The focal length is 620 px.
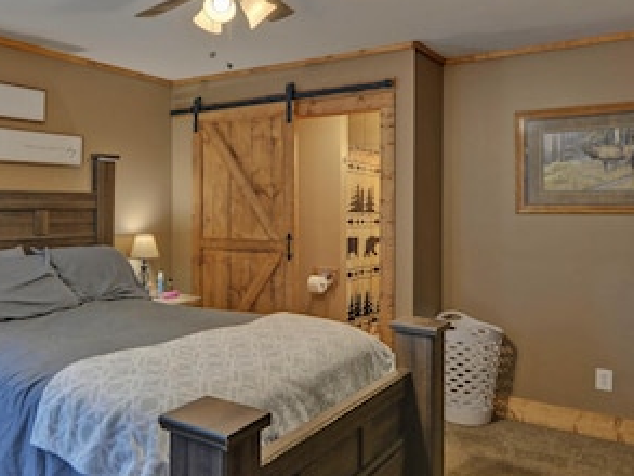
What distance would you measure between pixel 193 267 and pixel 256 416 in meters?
3.79

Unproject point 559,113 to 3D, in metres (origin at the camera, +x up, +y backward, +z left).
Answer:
(0.80, -4.49, -1.49)

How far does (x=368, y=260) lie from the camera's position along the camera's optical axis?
6.11 meters

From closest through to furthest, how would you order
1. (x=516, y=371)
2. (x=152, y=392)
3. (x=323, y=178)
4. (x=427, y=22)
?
(x=152, y=392), (x=427, y=22), (x=516, y=371), (x=323, y=178)

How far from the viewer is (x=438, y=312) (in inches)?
190

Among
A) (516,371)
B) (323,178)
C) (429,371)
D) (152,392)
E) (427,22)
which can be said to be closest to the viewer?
(152,392)

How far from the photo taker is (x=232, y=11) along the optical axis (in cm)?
239

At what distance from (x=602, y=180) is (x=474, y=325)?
3.90ft

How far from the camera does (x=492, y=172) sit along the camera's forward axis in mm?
4718

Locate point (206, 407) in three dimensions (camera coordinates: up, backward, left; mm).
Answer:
(-460, -1662, 303)

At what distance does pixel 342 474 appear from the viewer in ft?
7.91

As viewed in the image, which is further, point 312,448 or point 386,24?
point 386,24

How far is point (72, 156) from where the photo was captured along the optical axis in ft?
13.8

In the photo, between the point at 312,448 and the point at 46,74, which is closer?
the point at 312,448

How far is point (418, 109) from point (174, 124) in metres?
2.06

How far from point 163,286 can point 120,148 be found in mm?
1150

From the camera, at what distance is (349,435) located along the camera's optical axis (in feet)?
8.01

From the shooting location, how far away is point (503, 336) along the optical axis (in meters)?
4.67

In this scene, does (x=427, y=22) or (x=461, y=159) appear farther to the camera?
(x=461, y=159)

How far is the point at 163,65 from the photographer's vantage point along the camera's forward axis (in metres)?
4.63

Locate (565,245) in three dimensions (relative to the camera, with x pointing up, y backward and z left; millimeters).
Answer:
(-47, -4544, -1535)

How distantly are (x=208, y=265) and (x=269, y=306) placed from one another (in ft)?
2.16

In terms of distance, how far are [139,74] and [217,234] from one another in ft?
4.82
